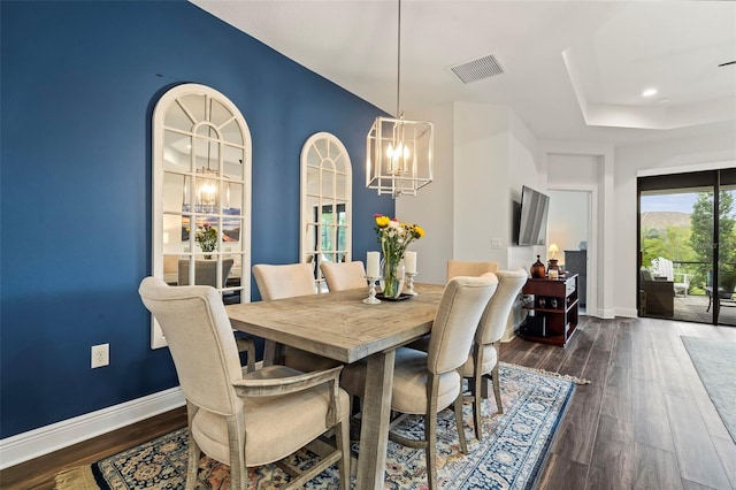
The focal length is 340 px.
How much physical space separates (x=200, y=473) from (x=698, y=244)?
692 cm

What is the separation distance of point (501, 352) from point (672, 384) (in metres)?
1.39

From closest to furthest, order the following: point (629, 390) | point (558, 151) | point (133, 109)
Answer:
point (133, 109)
point (629, 390)
point (558, 151)

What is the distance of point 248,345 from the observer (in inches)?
70.4

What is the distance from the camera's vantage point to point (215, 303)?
3.63ft

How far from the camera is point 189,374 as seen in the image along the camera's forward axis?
125 centimetres

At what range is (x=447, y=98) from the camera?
4.01 metres

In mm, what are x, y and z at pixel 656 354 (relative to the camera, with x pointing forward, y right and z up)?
(3646, 3128, -1193)

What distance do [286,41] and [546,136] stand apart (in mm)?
4209

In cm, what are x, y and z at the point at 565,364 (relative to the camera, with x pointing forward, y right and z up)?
(334, 196, -118)

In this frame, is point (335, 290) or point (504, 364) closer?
point (335, 290)

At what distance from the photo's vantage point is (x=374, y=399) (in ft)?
4.72

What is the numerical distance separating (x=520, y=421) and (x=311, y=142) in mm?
2974

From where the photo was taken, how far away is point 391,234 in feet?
6.96

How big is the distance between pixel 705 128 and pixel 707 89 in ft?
2.68

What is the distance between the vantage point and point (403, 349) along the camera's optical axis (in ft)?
6.85

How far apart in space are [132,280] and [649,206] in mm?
7082

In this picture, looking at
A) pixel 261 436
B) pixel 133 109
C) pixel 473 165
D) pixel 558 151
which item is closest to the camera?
pixel 261 436

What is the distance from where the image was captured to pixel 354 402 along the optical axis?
7.52 feet

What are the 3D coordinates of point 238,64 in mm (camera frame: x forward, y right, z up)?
(2801, -1079, 1501)

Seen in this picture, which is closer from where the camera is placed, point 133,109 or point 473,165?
point 133,109

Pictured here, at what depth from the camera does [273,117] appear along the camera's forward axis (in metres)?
3.09
